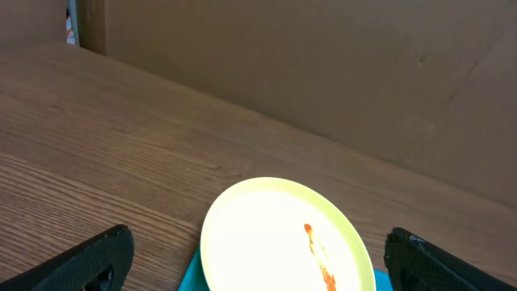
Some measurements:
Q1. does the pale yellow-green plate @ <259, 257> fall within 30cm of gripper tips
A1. Yes

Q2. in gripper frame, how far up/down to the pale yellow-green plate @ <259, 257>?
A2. Down by 15.4cm

